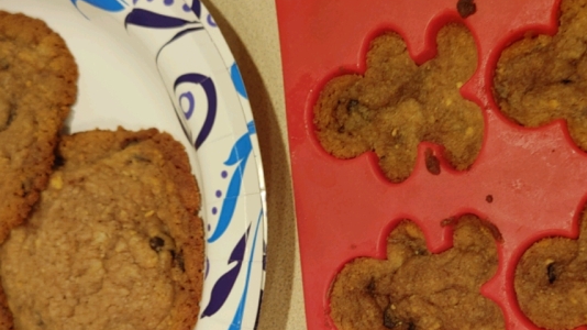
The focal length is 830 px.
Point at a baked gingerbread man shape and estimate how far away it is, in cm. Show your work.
Pixel: (424, 296)
Endpoints: (330, 307), (495, 272)
Size in pixels = sqrt((495 - 330)^2 + (307 - 272)^2) = 169 px
True size ≈ 5.6 cm
Distance from the camera = focal length * true size / size in pixels = 830 * 5.6 / 169 = 27.5 cm
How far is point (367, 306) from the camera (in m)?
0.280
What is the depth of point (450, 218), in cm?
27.0
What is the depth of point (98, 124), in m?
0.293
